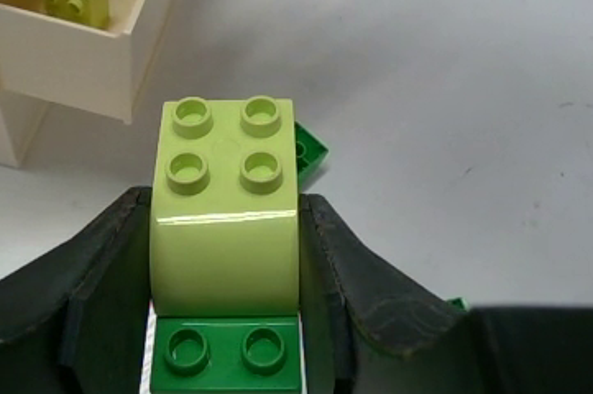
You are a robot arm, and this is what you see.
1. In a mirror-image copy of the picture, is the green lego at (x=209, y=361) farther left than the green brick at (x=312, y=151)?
no
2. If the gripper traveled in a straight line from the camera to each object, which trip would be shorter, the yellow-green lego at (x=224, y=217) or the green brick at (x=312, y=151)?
the yellow-green lego
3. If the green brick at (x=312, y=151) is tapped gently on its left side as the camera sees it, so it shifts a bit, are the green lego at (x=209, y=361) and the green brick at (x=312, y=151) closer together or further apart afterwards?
further apart
